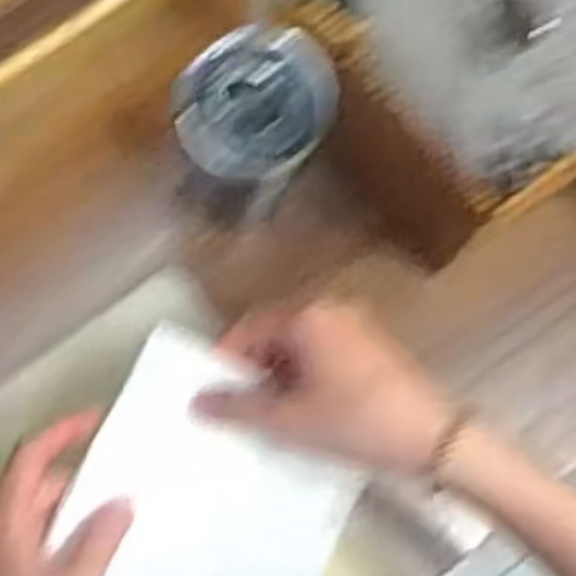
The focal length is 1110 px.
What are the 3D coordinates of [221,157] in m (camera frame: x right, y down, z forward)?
(-0.035, -0.070, 0.592)

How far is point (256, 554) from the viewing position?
1.959ft

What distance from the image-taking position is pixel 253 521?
59.7 cm

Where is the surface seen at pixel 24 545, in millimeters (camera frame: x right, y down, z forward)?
(-118, 116, 492)

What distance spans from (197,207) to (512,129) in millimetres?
253

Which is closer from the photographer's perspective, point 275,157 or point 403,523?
point 275,157

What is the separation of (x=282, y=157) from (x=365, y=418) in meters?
0.16

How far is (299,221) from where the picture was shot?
769mm

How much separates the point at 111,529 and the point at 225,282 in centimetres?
27.3

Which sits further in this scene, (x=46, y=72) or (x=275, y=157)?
(x=46, y=72)

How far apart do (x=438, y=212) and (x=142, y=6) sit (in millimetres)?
243

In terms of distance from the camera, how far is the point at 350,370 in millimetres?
518

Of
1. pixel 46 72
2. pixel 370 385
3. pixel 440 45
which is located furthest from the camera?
pixel 46 72

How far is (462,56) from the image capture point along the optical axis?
572 millimetres

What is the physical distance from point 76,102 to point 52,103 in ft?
0.06

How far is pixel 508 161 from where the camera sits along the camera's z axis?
581 millimetres

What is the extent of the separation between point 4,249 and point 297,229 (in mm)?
201

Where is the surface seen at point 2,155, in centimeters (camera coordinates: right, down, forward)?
(-18.4, -8.6, 70.4)

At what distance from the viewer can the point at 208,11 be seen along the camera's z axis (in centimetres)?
74.0

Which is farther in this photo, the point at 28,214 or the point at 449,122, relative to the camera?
the point at 28,214

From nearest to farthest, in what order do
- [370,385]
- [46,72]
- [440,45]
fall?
[370,385] < [440,45] < [46,72]

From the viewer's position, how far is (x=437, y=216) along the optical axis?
2.090 feet

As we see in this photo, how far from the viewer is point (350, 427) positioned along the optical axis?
1.665 feet
